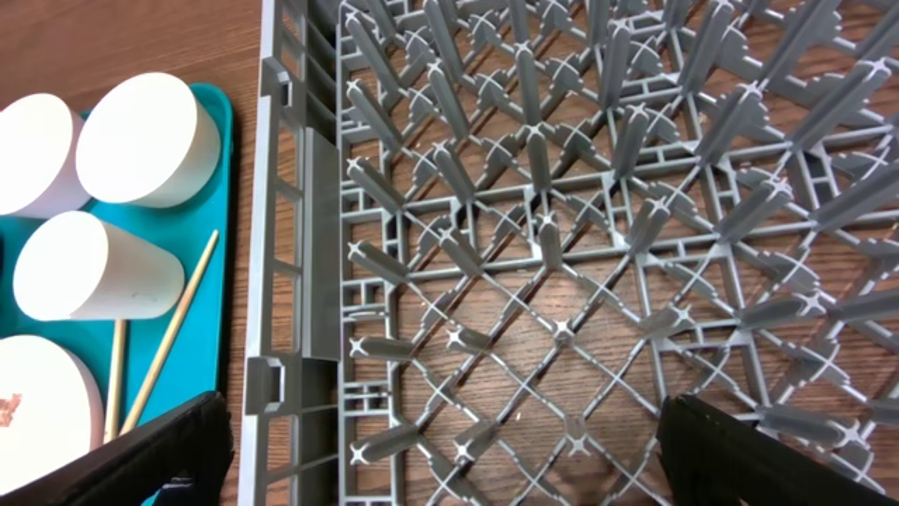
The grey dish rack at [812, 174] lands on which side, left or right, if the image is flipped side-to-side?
left

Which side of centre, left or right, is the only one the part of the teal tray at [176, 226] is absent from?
right

